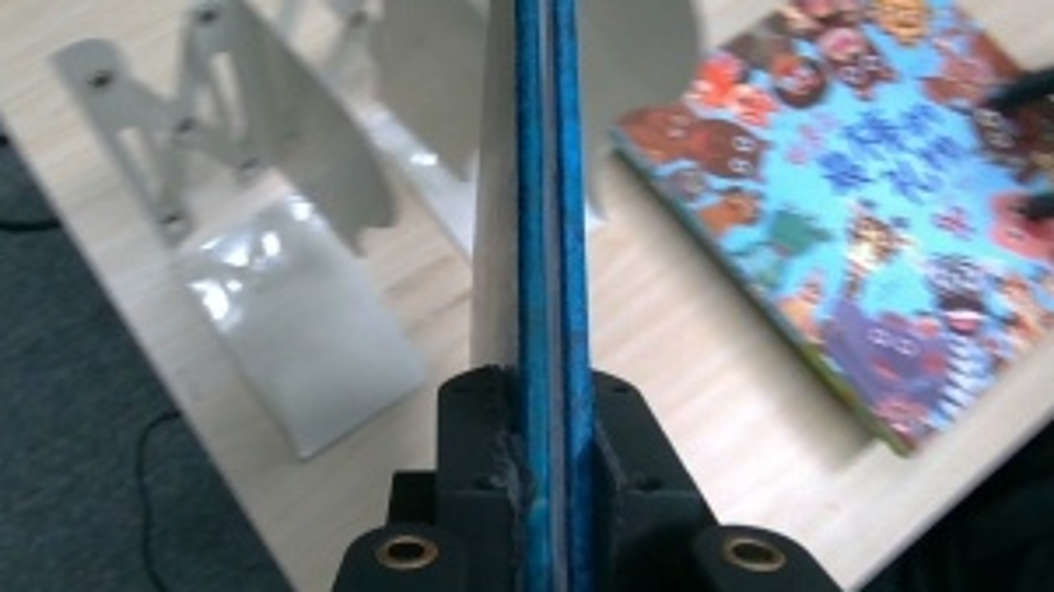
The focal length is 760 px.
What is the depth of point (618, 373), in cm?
44.3
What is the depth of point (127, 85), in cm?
29.9
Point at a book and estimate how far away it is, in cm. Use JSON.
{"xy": [835, 159], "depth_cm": 46.5}
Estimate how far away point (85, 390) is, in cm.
102.2
